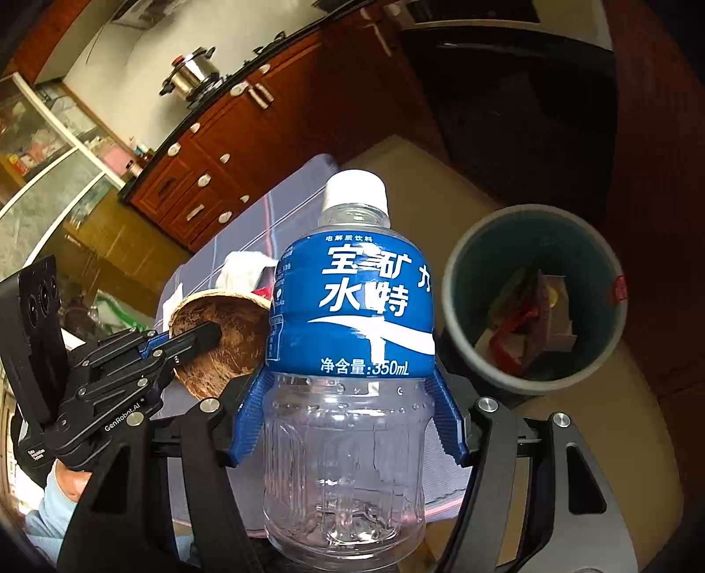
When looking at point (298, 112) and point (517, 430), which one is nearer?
point (517, 430)

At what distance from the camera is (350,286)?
0.08m

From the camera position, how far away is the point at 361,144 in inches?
46.72

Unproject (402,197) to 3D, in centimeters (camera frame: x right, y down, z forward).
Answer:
(20.9, -34.6, 102.1)

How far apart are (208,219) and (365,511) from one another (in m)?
1.41

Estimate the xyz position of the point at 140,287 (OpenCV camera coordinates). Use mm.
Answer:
(-905, 11, 922)

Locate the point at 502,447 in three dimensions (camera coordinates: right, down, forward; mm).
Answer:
(40, 43, 53)

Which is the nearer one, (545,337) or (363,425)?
(363,425)

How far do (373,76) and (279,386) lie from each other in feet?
3.85

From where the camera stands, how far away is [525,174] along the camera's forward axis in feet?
1.57

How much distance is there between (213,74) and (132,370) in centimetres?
143.2

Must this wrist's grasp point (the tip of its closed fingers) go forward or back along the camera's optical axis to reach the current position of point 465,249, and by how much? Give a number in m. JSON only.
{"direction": "forward", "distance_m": 0.185}

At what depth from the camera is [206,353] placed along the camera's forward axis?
0.17m

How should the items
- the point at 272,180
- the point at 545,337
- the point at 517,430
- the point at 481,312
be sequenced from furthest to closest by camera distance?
the point at 272,180
the point at 481,312
the point at 545,337
the point at 517,430

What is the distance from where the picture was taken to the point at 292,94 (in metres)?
0.92

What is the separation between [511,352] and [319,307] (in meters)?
0.45

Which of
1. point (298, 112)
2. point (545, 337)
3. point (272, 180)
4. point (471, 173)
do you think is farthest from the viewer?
point (272, 180)

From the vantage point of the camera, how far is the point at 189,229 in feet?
3.97

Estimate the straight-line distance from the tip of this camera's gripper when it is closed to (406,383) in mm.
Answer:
55

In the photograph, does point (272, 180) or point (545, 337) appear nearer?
point (545, 337)

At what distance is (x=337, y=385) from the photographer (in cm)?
7.4

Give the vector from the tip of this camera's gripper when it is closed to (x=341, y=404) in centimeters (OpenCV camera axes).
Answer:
(-0.3, -0.2, -5.7)

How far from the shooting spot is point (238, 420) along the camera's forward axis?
69mm

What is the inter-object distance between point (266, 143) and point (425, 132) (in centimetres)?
67.6

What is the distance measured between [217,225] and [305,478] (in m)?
1.41

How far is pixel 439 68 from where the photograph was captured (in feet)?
1.50

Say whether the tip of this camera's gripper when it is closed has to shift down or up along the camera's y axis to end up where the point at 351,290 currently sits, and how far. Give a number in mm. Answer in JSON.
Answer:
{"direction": "up", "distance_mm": 35}
